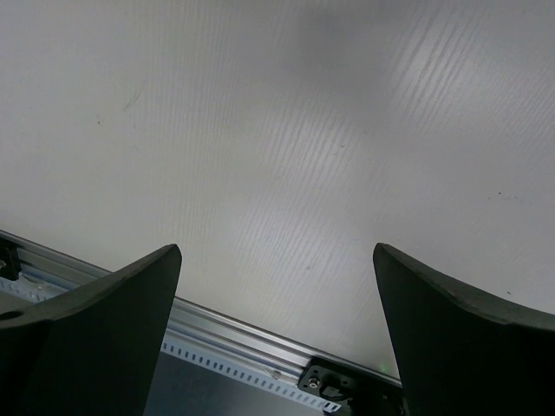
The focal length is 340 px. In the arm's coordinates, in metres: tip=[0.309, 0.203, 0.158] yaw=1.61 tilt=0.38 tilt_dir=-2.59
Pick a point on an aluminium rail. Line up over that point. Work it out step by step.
Aluminium rail: at (235, 333)
Spot straight below the gripper: (313, 139)
Offset right in the image ~ -0.089 m
Offset up in the image ~ -0.269 m
Image right, in the arm's axes = (cos(yaw), sin(yaw)) = (cos(1.61), sin(1.61)) = (-0.039, 0.999)
Image up, in the arm's axes = (-sin(yaw), cos(yaw)) = (-0.999, -0.039)
Move = offset right * image right + offset up * image up = -0.089 * (-0.039, 0.999) + (-0.269) * (-0.999, -0.039) = (0.272, -0.078) m
New position = tip + move = (0.309, 0.203) + (0.272, -0.078) = (0.581, 0.125) m
Distance to move = sqrt(0.272**2 + (-0.078)**2) = 0.283 m
Lined up already (within 0.02 m)? 0.283 >= 0.02, so no
